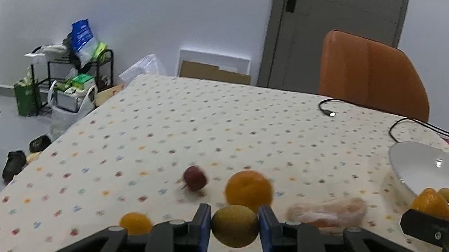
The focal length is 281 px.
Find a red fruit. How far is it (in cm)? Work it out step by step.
Pixel: (195, 177)
Edges: (185, 170), (203, 187)
Apparent size = sqrt((203 - 185)^2 + (187 - 170)^2) = 25 px
Real size: about 2.4 cm
Depth = focal length * real size / apparent size = 281 * 2.4 / 25 = 27.0 cm
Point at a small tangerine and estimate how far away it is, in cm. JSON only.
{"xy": [135, 222], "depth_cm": 19.5}
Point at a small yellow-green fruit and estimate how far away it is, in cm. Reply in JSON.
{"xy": [235, 226], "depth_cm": 13.1}
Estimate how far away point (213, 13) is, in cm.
157.4
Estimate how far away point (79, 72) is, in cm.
160.2
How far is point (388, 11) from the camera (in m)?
1.469
